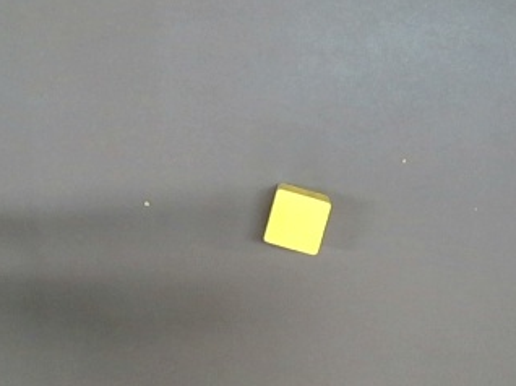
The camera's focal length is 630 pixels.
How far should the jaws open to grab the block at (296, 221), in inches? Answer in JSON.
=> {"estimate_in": 2.1}
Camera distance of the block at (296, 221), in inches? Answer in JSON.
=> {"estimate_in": 22.1}
